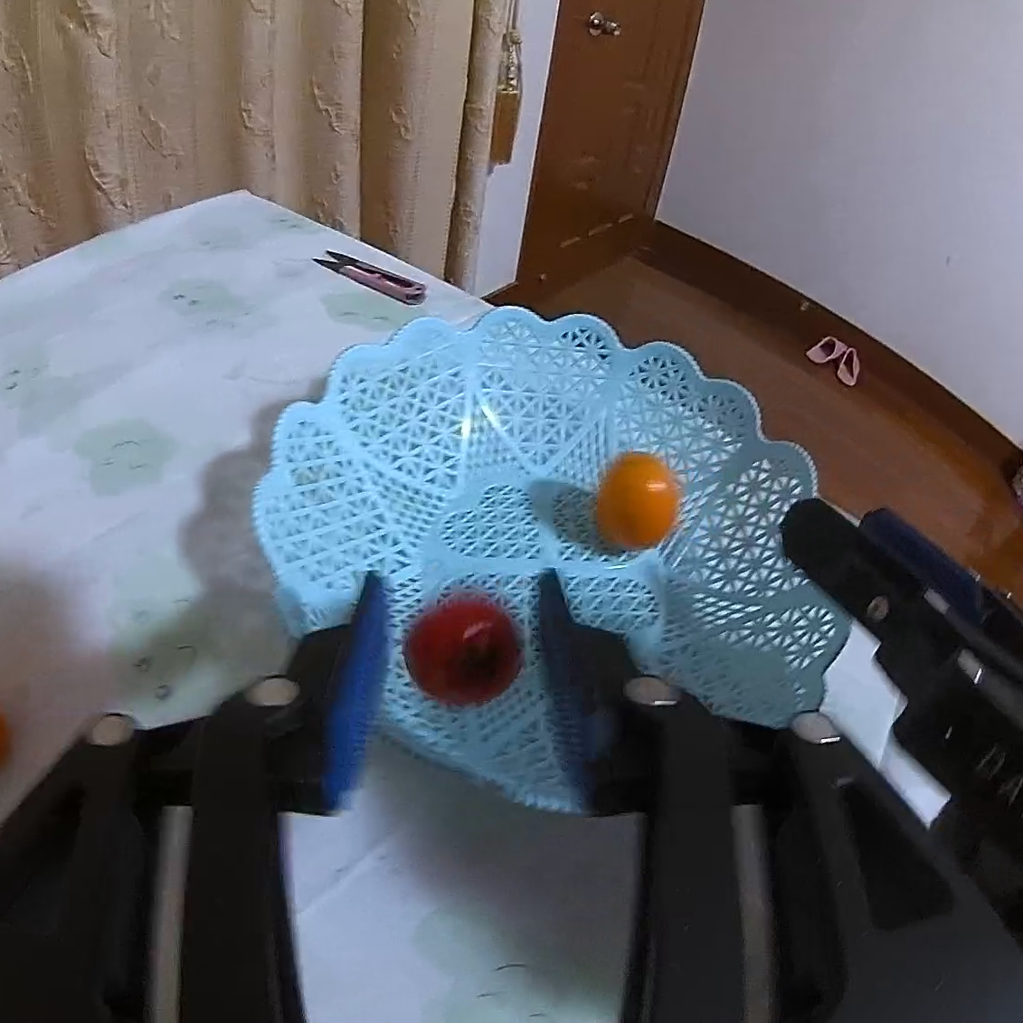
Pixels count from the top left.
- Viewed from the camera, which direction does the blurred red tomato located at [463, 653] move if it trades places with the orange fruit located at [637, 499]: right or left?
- right
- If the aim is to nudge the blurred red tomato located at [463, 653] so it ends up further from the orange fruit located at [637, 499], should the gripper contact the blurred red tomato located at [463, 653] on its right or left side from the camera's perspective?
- right
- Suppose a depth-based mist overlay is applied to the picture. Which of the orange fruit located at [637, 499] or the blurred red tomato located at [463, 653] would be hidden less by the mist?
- the blurred red tomato
